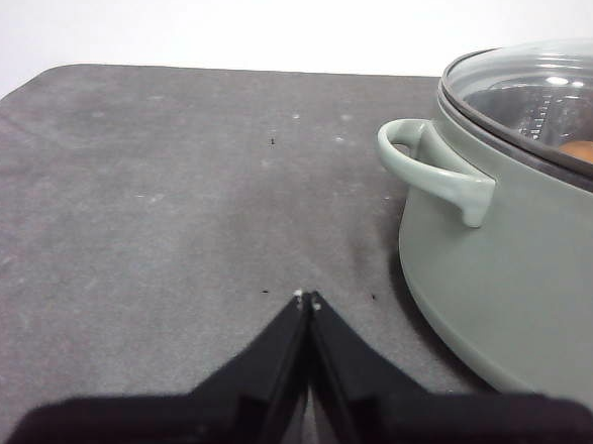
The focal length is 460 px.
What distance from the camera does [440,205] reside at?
0.235 metres

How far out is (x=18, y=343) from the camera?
0.876 feet

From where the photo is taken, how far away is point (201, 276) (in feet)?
1.041

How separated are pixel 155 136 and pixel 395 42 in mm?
426

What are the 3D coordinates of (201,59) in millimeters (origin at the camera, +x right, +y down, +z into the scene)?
(-151, -261, 734)

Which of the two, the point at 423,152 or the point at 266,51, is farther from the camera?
the point at 266,51

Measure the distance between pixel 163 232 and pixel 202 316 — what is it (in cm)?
9.9

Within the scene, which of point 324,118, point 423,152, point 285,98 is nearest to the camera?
point 423,152

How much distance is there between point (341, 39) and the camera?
0.721 m

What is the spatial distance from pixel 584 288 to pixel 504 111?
165 mm

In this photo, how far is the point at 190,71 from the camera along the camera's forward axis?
2.373 feet

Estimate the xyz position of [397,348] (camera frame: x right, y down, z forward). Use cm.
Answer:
(5.9, 7.4, 26.9)

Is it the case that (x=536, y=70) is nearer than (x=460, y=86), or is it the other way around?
(x=460, y=86)

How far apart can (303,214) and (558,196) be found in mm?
232

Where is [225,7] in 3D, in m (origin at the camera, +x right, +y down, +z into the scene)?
(-0.106, -0.324, 0.692)

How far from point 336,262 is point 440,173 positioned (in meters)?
0.148

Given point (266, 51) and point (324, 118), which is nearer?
point (324, 118)

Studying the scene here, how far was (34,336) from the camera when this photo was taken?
271 mm

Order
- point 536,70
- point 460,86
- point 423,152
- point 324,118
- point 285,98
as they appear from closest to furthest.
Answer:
point 423,152, point 460,86, point 536,70, point 324,118, point 285,98

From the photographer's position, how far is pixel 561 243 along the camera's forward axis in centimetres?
18.1

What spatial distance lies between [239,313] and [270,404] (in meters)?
0.217

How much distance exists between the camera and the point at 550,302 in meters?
0.192

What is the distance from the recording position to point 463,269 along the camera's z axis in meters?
0.229
